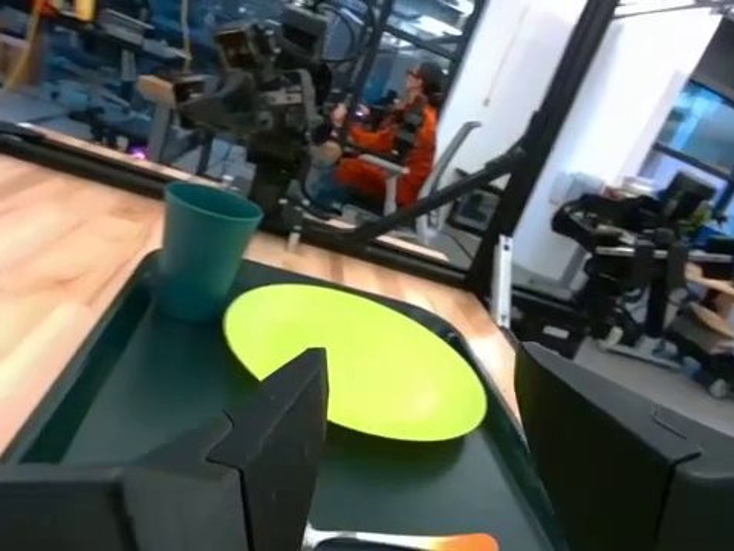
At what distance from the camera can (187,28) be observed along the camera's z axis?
351.4 centimetres

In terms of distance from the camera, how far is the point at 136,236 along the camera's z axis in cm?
57.6

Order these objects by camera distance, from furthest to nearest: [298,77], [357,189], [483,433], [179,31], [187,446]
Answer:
[179,31] > [357,189] > [298,77] > [483,433] > [187,446]

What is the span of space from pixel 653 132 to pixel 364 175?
3.16 meters

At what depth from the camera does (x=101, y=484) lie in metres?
0.04

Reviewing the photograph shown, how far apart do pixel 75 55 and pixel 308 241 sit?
12.447ft

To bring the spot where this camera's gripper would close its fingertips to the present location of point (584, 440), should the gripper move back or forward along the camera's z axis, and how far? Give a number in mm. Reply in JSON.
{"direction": "back", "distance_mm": 34}

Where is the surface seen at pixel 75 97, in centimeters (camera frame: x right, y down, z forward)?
(-213.8, -130.9, 364.3)

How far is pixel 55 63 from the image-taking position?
3.62 m

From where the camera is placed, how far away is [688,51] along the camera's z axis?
153.91 inches

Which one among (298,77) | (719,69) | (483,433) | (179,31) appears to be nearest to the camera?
(483,433)

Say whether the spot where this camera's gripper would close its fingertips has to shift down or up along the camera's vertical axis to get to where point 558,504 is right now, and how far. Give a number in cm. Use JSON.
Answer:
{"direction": "down", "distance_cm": 1.9}

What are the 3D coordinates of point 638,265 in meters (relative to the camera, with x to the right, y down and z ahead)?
(0.460, -0.017, 0.829)

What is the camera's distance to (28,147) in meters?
0.68

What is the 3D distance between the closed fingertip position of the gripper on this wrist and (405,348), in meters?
0.42

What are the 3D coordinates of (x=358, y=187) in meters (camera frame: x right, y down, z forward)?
(-0.038, -0.402, 2.275)

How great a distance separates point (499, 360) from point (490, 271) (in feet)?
0.74

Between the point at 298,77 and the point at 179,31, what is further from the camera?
the point at 179,31

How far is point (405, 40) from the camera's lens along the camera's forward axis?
14.398 ft

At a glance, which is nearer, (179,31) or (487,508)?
(487,508)

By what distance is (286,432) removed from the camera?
74 mm

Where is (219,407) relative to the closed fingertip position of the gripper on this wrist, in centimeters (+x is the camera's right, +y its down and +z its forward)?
(-11.9, 7.6, 25.0)

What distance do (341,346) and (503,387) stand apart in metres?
0.19

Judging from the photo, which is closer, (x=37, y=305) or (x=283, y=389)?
(x=283, y=389)

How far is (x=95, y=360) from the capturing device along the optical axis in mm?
350

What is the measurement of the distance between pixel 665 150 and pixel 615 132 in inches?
24.42

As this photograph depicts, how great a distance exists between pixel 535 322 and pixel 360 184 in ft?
5.04
